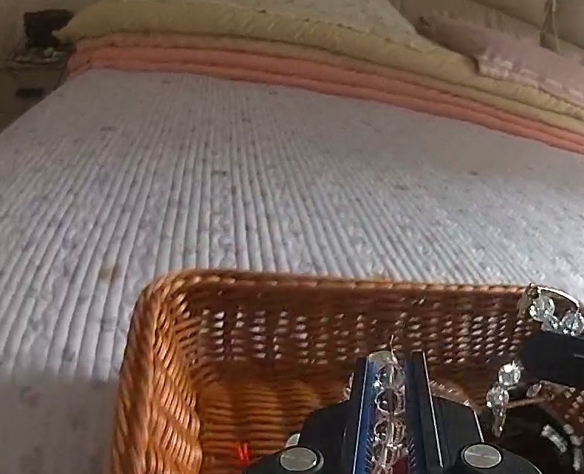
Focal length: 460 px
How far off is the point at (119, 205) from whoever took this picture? 41.1 centimetres
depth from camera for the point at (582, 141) 113.0 centimetres
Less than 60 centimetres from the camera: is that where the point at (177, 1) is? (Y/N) N
